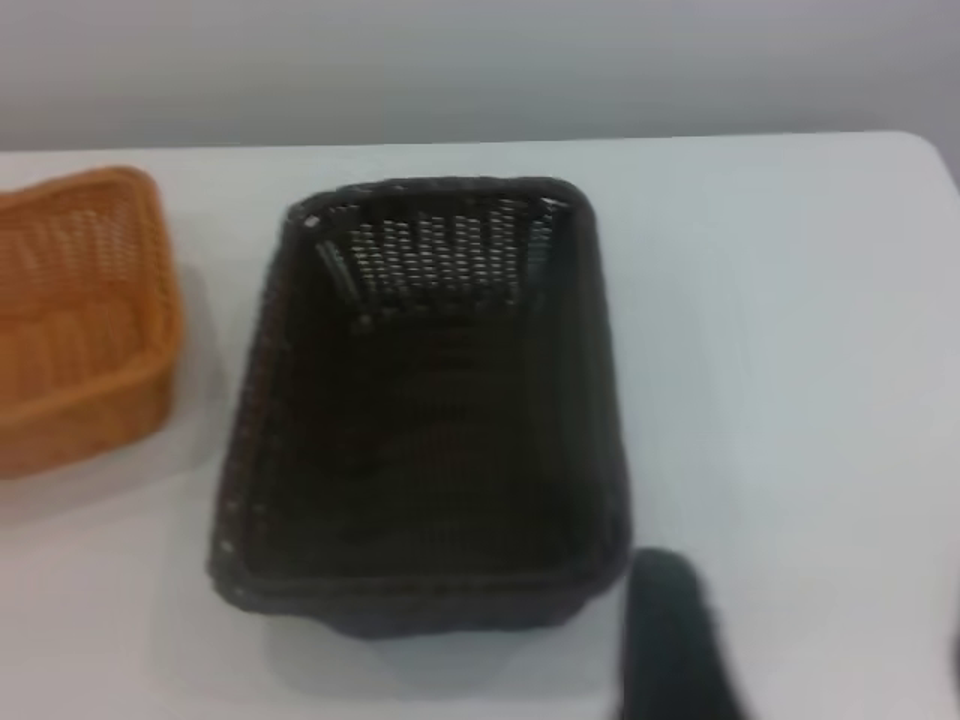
the black basket near (425,473) physical width: 0.189 metres.
the brown basket near (92,323) z-depth: 0.604 metres.
depth to the black basket near (425,473): 0.525 metres.
